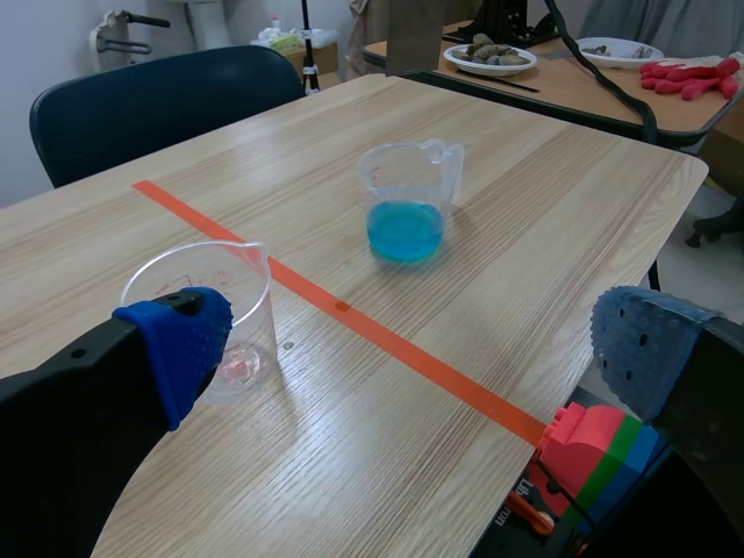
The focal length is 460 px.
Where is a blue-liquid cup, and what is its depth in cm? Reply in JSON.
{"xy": [414, 212], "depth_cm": 40.5}
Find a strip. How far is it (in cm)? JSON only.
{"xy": [520, 423], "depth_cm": 31.1}
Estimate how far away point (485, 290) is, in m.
0.413
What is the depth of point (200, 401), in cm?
32.4
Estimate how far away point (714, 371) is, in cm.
7.5
